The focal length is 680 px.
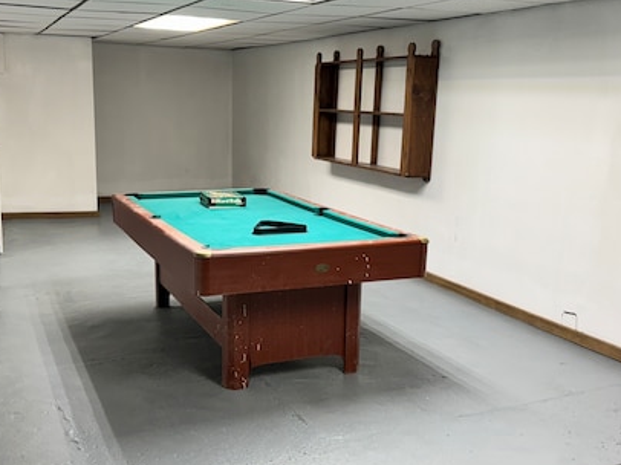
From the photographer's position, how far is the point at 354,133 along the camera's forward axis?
6271 mm

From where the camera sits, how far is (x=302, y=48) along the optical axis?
7781mm

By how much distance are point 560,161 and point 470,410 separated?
1891mm

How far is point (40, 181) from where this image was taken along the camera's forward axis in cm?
802

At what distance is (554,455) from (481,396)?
610 millimetres

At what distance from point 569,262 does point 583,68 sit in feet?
3.95

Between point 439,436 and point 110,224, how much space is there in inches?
221

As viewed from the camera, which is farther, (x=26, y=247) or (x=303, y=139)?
(x=303, y=139)

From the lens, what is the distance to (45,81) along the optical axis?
7.84 m

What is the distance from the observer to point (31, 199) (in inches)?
316

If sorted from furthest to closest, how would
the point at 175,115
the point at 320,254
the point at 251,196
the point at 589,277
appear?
the point at 175,115, the point at 251,196, the point at 589,277, the point at 320,254

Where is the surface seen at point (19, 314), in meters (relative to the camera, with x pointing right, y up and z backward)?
(-1.97, -0.55, -4.58)

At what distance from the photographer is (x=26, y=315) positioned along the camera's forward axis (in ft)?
15.0

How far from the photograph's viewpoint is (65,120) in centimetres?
801

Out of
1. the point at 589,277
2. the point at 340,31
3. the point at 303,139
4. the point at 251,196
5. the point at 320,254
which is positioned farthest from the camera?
the point at 303,139

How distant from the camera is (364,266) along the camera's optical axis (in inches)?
134

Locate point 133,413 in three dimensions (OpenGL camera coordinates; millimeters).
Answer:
(-833, -854, -3201)

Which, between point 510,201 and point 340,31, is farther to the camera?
point 340,31

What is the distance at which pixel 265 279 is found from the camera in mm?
3199

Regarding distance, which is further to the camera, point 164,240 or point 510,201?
point 510,201

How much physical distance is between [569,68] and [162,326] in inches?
120

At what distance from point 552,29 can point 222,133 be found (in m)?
6.12

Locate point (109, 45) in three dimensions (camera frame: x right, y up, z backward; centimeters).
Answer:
(-264, 246, -895)
